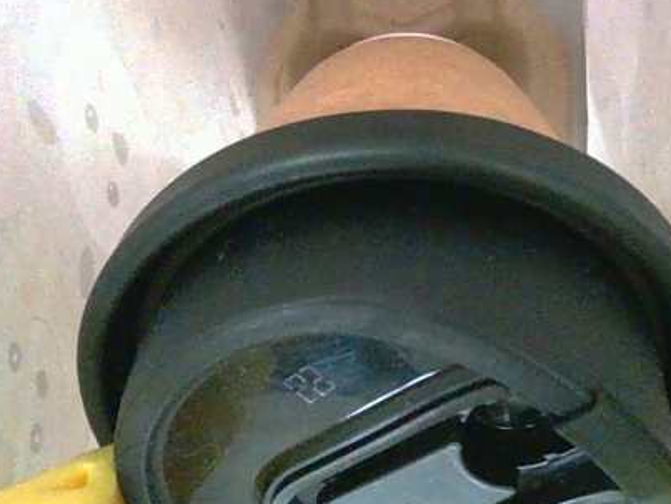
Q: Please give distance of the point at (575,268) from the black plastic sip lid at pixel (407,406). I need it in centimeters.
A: ~2.6 cm
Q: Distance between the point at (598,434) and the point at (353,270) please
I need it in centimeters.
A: Straight line: 3.3 cm.
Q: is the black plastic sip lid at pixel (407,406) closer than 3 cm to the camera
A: Nope
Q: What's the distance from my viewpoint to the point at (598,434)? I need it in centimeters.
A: Roughly 7.0 cm from the viewpoint.
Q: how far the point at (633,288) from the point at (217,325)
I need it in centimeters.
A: Straight line: 5.4 cm.
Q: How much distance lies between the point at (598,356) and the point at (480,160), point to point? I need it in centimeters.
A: About 2.6 cm.
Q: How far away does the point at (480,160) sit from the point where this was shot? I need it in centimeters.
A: 7.1 cm.
